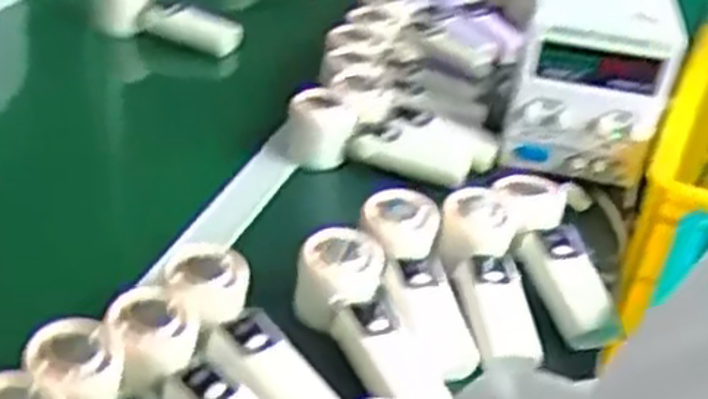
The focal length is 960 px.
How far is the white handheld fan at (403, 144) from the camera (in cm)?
89.5
